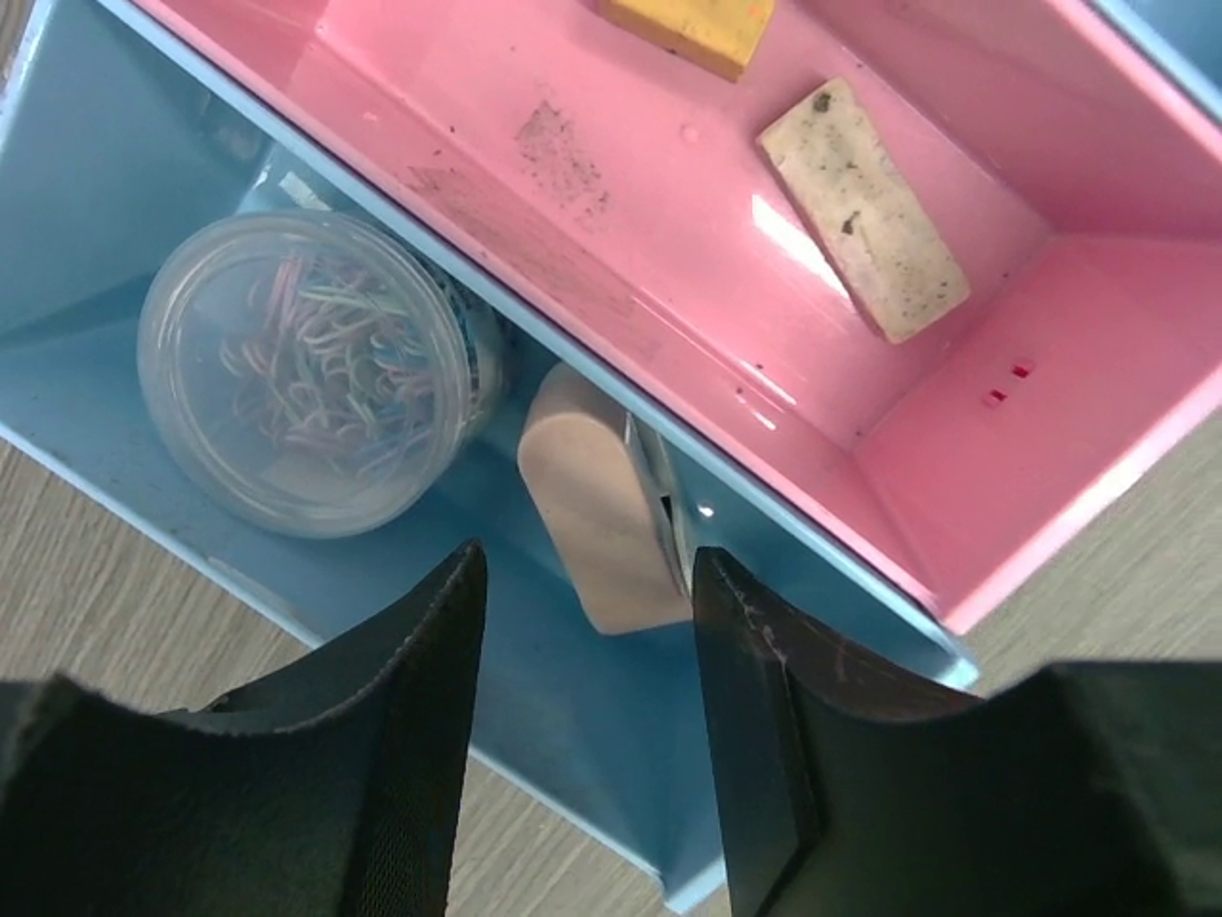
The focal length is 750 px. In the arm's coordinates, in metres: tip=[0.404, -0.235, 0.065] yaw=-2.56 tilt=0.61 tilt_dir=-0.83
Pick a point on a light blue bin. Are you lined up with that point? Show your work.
Light blue bin: pixel (134, 144)
Spot straight below the gripper: (598, 546)
Error right in the image ~ -0.083 m
Error up in the image ~ 0.076 m
Image right, in the arm's axes = (cos(yaw), sin(yaw)) = (cos(-2.56), sin(-2.56)) = (-0.836, -0.549)
Image up, in the arm's axes = (-sin(yaw), cos(yaw)) = (0.549, -0.836)
Move = error right * image right + error up * image up = -0.083 * (-0.836, -0.549) + 0.076 * (0.549, -0.836) = (0.111, -0.018) m
New position = tip + move = (0.404, -0.235) + (0.111, -0.018) = (0.515, -0.253) m
Distance to move = sqrt(0.111**2 + (-0.018)**2) = 0.112 m
Lined up (within 0.02 m)? 0.112 >= 0.02, so no
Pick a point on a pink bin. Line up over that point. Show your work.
Pink bin: pixel (587, 163)
Spot straight below the gripper: (598, 546)
Error right in the image ~ -0.007 m
Error up in the image ~ 0.077 m
Image right, in the arm's axes = (cos(yaw), sin(yaw)) = (cos(-2.56), sin(-2.56)) = (-0.836, -0.549)
Image up, in the arm's axes = (-sin(yaw), cos(yaw)) = (0.549, -0.836)
Move = error right * image right + error up * image up = -0.007 * (-0.836, -0.549) + 0.077 * (0.549, -0.836) = (0.048, -0.061) m
New position = tip + move = (0.404, -0.235) + (0.048, -0.061) = (0.452, -0.296) m
Distance to move = sqrt(0.048**2 + (-0.061)**2) = 0.078 m
Lined up already (within 0.02 m)? 0.078 >= 0.02, so no
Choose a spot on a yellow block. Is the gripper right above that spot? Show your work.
Yellow block: pixel (715, 33)
Spot straight below the gripper: (598, 546)
Error right in the image ~ 0.021 m
Error up in the image ~ 0.097 m
Image right, in the arm's axes = (cos(yaw), sin(yaw)) = (cos(-2.56), sin(-2.56)) = (-0.836, -0.549)
Image up, in the arm's axes = (-sin(yaw), cos(yaw)) = (0.549, -0.836)
Move = error right * image right + error up * image up = 0.021 * (-0.836, -0.549) + 0.097 * (0.549, -0.836) = (0.036, -0.093) m
New position = tip + move = (0.404, -0.235) + (0.036, -0.093) = (0.440, -0.328) m
Distance to move = sqrt(0.036**2 + (-0.093)**2) = 0.100 m
Lined up (within 0.02 m)? 0.100 >= 0.02, so no
